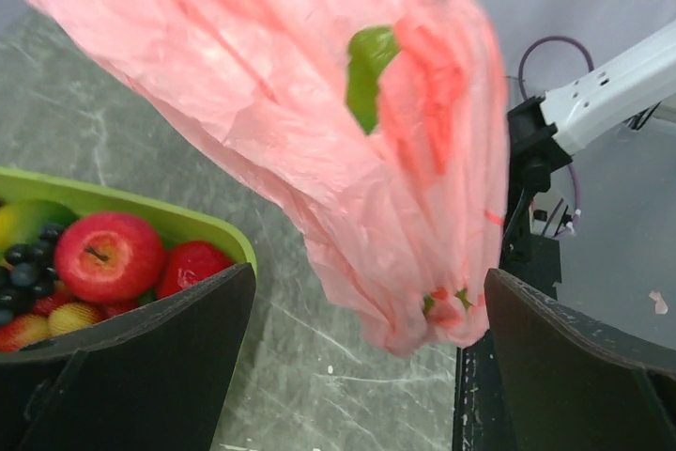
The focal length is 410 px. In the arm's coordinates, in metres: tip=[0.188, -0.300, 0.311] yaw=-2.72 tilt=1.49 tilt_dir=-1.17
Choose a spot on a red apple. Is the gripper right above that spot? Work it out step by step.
Red apple: pixel (111, 256)
Going straight down, the gripper lands at: (329, 418)
Error right in the picture ~ -0.191 m
Error up in the picture ~ 0.094 m
Picture right, in the arm's axes = (cos(yaw), sin(yaw)) = (cos(-2.72), sin(-2.72)) = (-0.912, -0.409)
Picture up, in the arm's axes = (-sin(yaw), cos(yaw)) = (0.409, -0.912)
Move = error right * picture right + error up * picture up = -0.191 * (-0.912, -0.409) + 0.094 * (0.409, -0.912) = (0.213, -0.008) m
Target = tip + move = (0.188, -0.300) + (0.213, -0.008) = (0.401, -0.308) m
Distance to move = sqrt(0.213**2 + (-0.008)**2) = 0.213 m
Lined up (within 0.02 m)? 0.213 >= 0.02, so no
